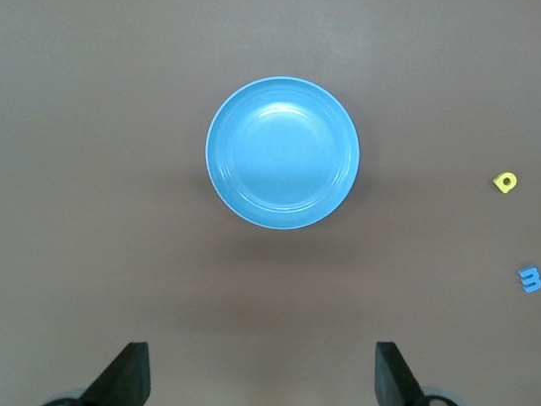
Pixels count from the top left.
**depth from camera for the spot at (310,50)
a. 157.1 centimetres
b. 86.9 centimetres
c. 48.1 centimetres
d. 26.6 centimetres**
c.

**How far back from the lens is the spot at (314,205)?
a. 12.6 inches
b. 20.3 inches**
b.

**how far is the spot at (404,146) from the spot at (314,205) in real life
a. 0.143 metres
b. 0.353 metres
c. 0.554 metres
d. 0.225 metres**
a.

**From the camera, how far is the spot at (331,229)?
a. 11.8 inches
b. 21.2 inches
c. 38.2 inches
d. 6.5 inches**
b.

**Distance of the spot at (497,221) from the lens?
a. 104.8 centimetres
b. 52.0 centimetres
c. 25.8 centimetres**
b.

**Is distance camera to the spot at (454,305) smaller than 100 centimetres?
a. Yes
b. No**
a.

